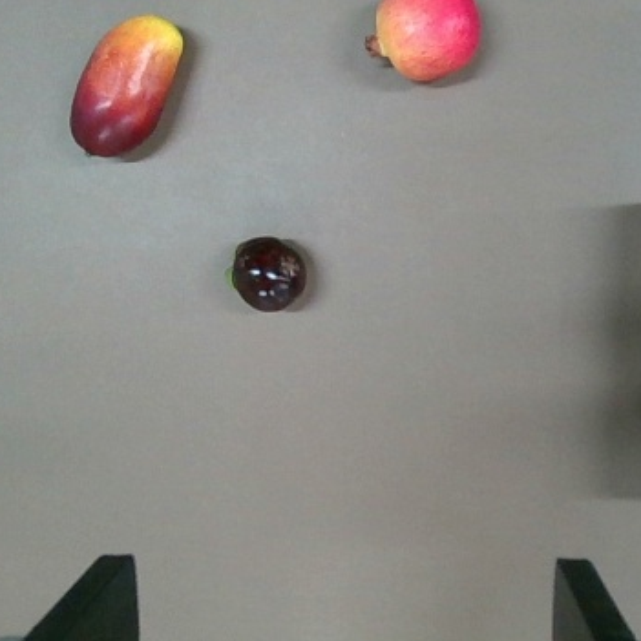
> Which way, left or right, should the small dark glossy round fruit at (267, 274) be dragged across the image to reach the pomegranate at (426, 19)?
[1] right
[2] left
1
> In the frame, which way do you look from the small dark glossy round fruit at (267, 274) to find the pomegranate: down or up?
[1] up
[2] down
1
